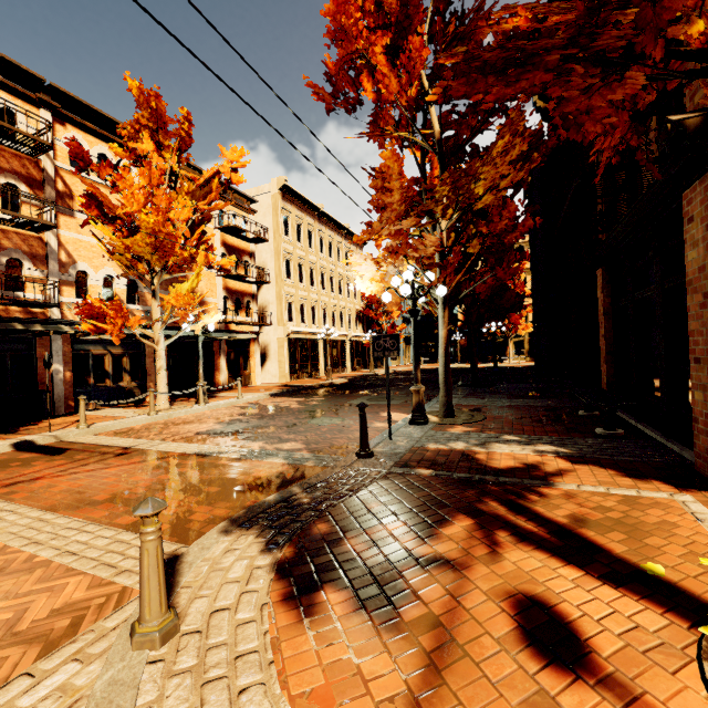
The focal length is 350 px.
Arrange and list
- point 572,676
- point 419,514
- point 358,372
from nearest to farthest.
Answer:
point 572,676 → point 419,514 → point 358,372

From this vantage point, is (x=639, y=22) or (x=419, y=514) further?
(x=419, y=514)

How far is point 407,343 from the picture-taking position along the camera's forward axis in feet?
167

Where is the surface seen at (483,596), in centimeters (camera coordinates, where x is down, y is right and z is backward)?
(166, 89, -242)

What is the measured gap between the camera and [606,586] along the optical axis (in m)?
2.42

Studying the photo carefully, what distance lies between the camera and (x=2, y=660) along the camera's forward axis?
2195 mm

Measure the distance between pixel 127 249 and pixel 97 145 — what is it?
732cm

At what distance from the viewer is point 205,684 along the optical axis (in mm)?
1927

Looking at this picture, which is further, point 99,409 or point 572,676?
point 99,409

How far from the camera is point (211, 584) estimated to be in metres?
2.78

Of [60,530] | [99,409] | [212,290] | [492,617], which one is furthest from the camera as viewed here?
[212,290]

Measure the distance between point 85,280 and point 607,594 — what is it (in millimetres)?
17478

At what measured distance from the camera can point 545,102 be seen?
1750 centimetres

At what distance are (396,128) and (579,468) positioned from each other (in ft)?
27.7

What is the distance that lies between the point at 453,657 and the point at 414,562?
2.87 ft

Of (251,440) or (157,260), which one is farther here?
(157,260)

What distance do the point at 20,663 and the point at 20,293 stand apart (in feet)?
45.6

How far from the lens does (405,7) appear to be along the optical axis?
7074 mm

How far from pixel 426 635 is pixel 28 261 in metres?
16.1

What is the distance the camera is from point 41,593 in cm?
284

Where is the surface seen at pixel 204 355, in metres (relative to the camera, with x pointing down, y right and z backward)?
(0.09, -8.11, -19.16)

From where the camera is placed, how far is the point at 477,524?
3.35 metres

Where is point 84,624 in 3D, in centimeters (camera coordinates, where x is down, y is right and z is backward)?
(189, -188, -247)
